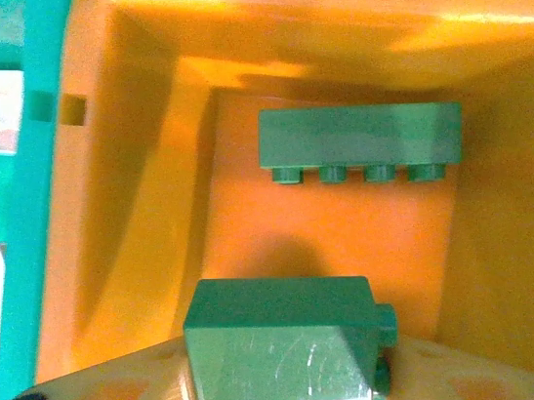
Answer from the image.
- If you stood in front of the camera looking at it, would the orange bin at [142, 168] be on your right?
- Yes.
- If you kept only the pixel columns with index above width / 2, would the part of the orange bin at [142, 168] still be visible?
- No.
